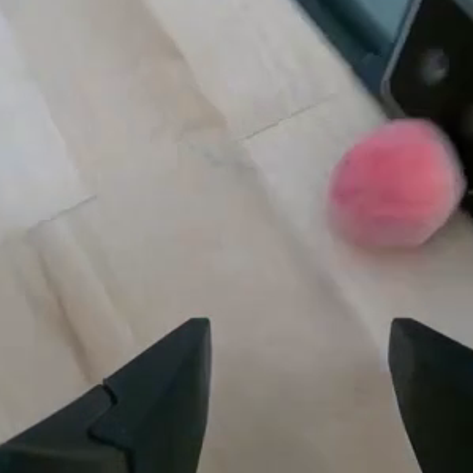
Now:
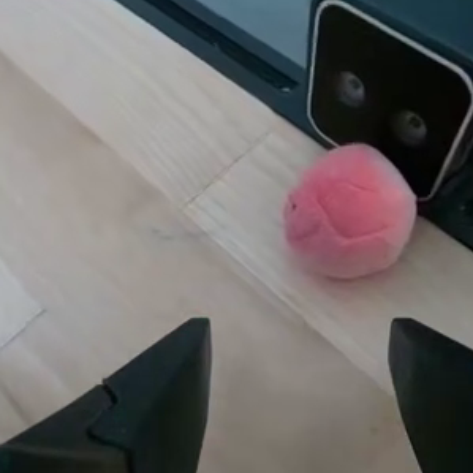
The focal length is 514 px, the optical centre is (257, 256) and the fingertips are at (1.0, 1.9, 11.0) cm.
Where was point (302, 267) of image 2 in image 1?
[337, 225]
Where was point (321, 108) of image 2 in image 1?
[400, 79]
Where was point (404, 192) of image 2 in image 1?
[452, 179]
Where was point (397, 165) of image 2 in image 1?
[455, 152]
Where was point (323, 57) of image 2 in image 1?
[416, 32]
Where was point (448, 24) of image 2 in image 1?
out of view
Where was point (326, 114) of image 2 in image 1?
[403, 86]
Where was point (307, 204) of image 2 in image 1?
[357, 168]
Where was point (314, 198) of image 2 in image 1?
[365, 163]
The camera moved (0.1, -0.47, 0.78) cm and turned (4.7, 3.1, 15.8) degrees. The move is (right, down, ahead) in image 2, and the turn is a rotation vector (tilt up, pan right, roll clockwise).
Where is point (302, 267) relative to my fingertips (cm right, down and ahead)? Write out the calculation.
Same point in image 1: (337, 225)
Lens distortion: small
With the camera's turn undone = (337, 225) rotated by (-4.7, -3.1, -15.8) degrees = (303, 250)
Parallax in y = 250 - 267 = -17 px
Pixels from centre = 250 - 256 = -6 px
Depth = (focal length * move down - pixels from centre * move ahead) / parallax = (514 * (-0.47) - (-6) * 0.78) / (-17) = (-241.58 - (-4.68)) / (-17) = -236.9 / (-17) = 13.9 cm
Right of the camera = (x - centre x) * depth / focal length = (302 - 257) * 13.9 / 514 = 1.2 cm
Down from the camera = (y - centre y) * depth / focal length = (267 - 256) * 13.9 / 514 = 0.3 cm
Offset = (right, down, depth) - fingertips = (1.2, 0.3, 13.9) - (1.0, 1.9, 11.0) = (0.2, -1.6, 2.9) cm
Between the fingers? no
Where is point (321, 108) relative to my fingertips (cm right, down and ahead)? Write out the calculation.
Same point in image 1: (400, 79)
Lens distortion: small
With the camera's turn undone = (400, 79) rotated by (-4.7, -3.1, -15.8) degrees = (322, 99)
Parallax in y = 99 - 108 = -9 px, too small to triangulate
Estimated depth ~ 13.5 cm
Right of the camera = (x - centre x) * depth / focal length = (321 - 257) * 13.5 / 514 = 1.7 cm
Down from the camera = (y - centre y) * depth / focal length = (108 - 256) * 13.5 / 514 = -3.9 cm
Offset = (right, down, depth) - fingertips = (1.7, -3.9, 13.5) - (1.0, 1.9, 11.0) = (0.7, -5.8, 2.5) cm
Between the fingers? no
